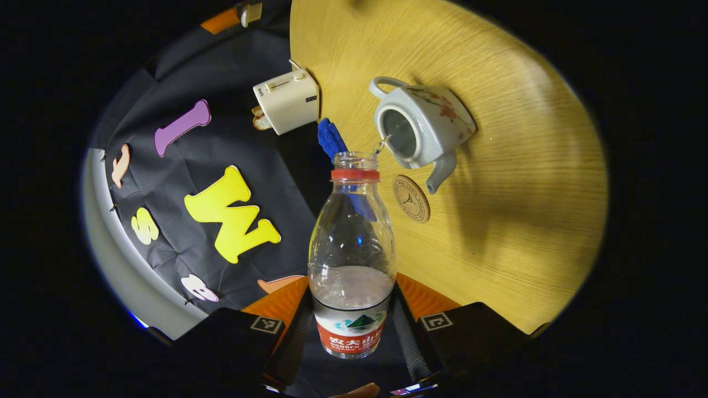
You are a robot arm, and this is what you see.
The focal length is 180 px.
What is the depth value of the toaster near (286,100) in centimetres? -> 33.1 cm
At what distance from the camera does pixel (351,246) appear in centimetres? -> 8.9 cm
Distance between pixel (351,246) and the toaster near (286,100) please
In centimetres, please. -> 41.3 cm
